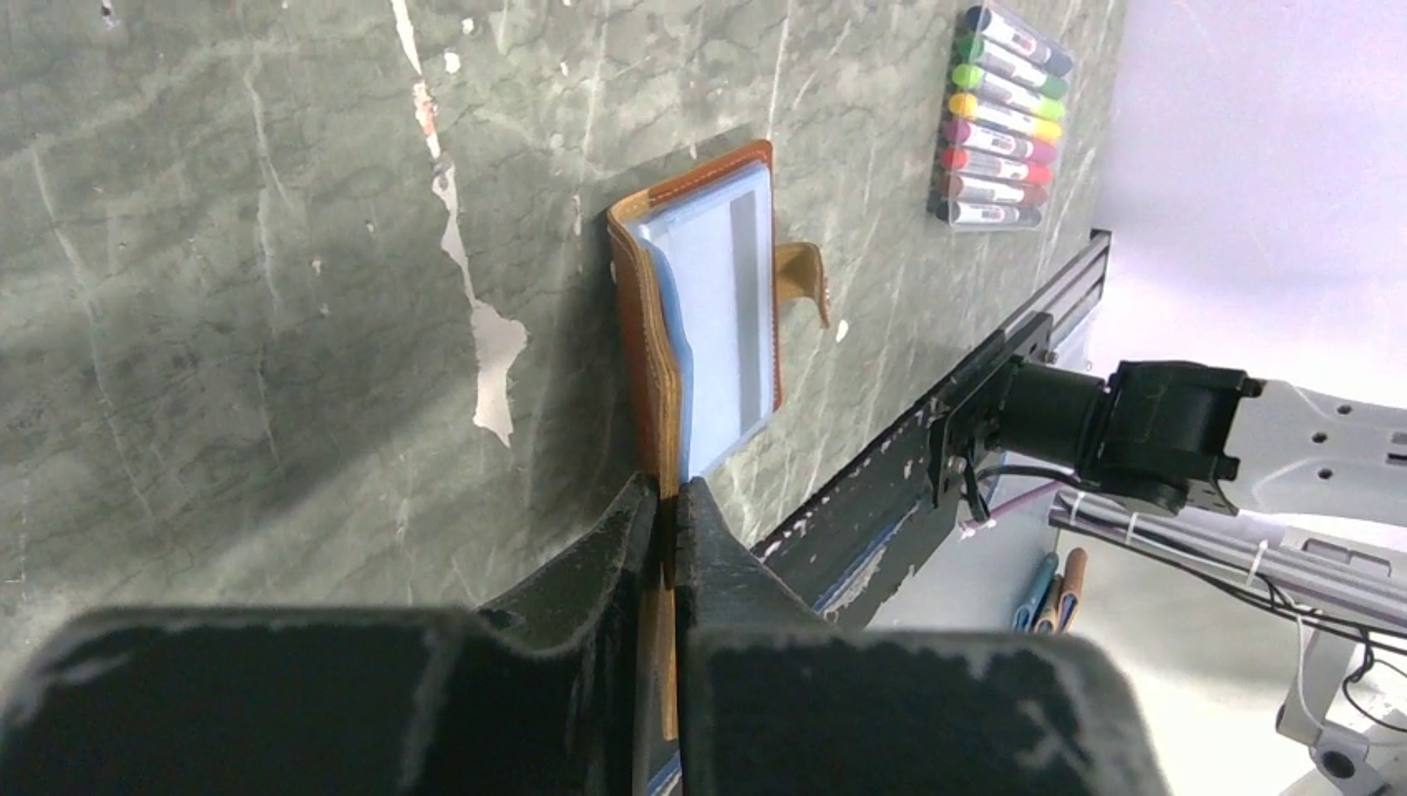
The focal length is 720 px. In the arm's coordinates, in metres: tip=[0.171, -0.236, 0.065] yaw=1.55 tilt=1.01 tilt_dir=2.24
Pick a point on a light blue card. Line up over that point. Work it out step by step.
Light blue card: at (724, 317)
Where the gripper would land: (497, 420)
Gap right in the image ~ 0.072 m
Gap up in the image ~ 0.018 m
Image right, in the arm's axes = (cos(yaw), sin(yaw)) = (cos(1.55), sin(1.55)) = (0.021, 1.000)
Image up, in the arm's axes = (-sin(yaw), cos(yaw)) = (-1.000, 0.021)
Move = gap right * image right + gap up * image up = 0.072 * (0.021, 1.000) + 0.018 * (-1.000, 0.021) = (-0.016, 0.072) m
Goal = tip + move = (0.171, -0.236) + (-0.016, 0.072) = (0.155, -0.164) m
Distance to move = sqrt((-0.016)**2 + 0.072**2) = 0.074 m
Lined up before moving (within 0.02 m)? 0.074 >= 0.02, so no
